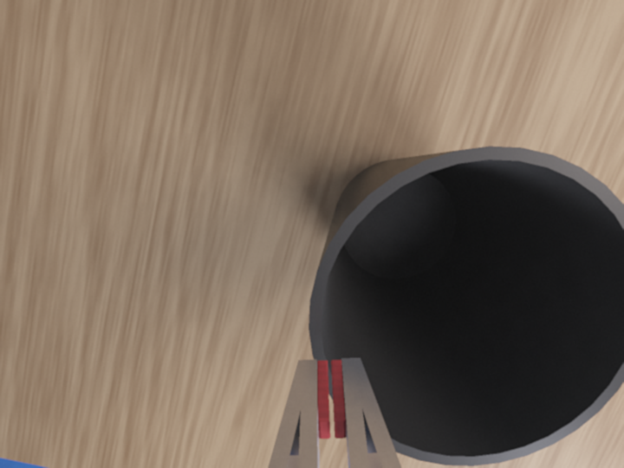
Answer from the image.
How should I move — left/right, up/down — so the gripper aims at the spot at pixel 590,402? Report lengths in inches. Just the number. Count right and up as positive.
(+2.7, -0.8)
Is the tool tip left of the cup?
Yes.
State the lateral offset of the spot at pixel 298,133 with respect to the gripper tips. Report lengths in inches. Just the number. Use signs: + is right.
-0.4
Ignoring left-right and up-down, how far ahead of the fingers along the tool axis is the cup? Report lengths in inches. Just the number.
2.7
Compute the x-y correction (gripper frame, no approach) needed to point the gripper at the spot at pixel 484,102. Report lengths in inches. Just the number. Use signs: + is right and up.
(+2.9, +1.2)
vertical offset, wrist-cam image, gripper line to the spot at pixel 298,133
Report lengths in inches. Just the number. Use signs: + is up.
+0.7
